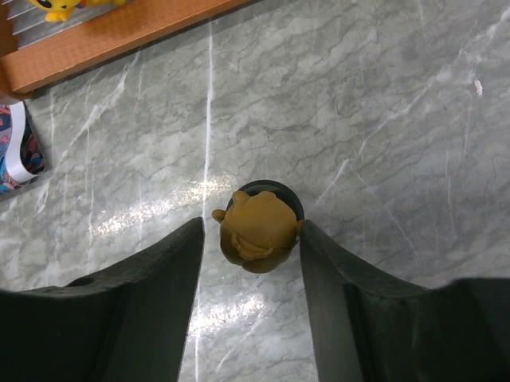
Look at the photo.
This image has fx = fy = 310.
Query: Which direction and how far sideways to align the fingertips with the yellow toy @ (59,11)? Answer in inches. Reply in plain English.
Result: The left-right offset of the yellow toy @ (59,11) with respect to the end effector is 3.7 in left.
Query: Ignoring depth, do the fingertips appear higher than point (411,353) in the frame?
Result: Yes.
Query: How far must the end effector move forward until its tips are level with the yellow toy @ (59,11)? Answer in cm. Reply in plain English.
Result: The remaining forward travel before the fingers are even with the yellow toy @ (59,11) is 8.1 cm.
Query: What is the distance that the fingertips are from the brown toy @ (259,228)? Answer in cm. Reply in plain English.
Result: Right now, the brown toy @ (259,228) is 1.2 cm from the gripper tips.
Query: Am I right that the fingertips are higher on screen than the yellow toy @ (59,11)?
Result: No.
